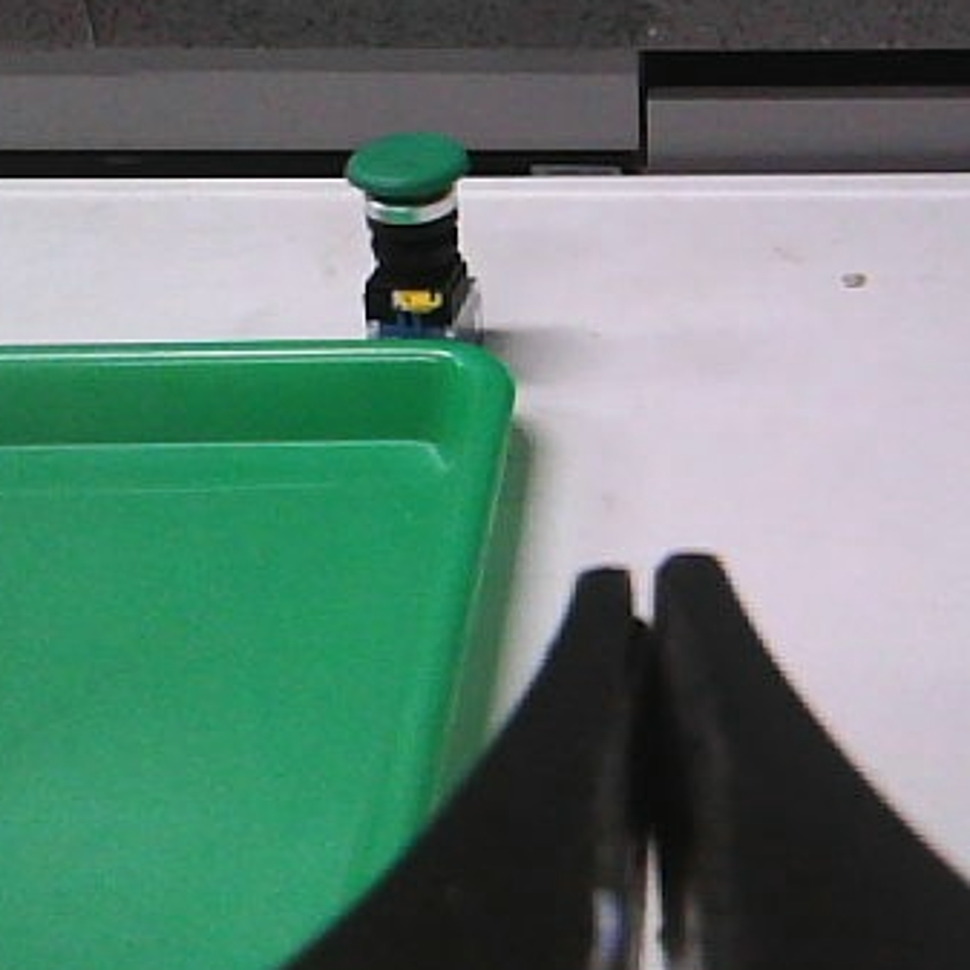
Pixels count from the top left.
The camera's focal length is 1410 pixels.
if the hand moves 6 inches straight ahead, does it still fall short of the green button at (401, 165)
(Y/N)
Y

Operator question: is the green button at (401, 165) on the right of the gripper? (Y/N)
N

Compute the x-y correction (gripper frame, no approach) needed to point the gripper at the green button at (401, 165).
left 3.1 inches, then down 1.9 inches

